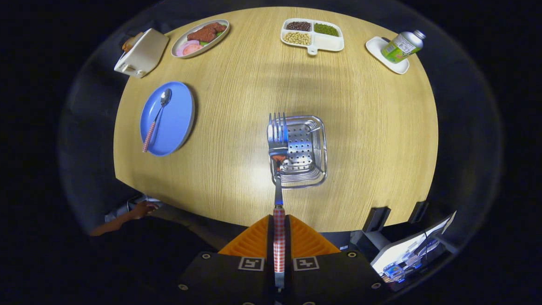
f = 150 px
sensor-to-surface at [194, 177] distance: 0.323 m
closest to lens, the surface at [193, 187] or the surface at [391, 148]: The surface at [391, 148]
sensor-to-surface at [387, 133] distance: 0.253 m
